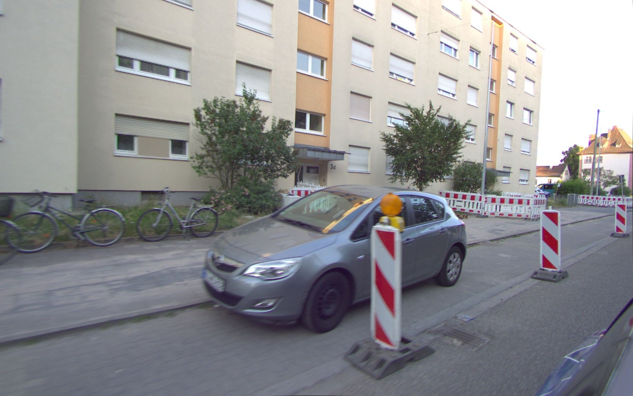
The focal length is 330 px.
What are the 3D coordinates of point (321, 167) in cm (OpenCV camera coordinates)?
(49, -134, 1703)

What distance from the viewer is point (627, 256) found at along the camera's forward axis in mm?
7709

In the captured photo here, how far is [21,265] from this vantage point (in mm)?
4970

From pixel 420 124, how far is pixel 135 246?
13496mm

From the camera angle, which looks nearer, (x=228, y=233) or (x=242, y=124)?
(x=228, y=233)

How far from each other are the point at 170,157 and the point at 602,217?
2355cm

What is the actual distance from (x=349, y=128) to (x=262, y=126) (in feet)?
21.2

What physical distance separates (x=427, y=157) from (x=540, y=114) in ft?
81.3

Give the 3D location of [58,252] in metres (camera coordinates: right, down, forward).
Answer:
(-4.44, 0.98, 5.74)

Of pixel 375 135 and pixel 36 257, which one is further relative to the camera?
pixel 375 135

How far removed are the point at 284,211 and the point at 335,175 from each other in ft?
40.6

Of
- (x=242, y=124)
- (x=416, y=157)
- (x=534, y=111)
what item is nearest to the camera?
(x=242, y=124)

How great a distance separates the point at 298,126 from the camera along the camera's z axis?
1906cm

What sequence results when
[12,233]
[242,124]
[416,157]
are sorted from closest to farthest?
[12,233] → [242,124] → [416,157]

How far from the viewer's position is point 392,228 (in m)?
4.13

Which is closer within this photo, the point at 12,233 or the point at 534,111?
the point at 12,233

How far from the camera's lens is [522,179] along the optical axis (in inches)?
1195

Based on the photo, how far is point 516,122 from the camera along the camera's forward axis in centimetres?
2919

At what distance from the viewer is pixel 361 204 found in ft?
16.3

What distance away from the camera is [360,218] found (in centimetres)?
388

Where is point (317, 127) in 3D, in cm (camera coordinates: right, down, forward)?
(29, -346, 1758)

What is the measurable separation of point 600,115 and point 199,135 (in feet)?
141

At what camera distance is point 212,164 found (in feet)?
42.7
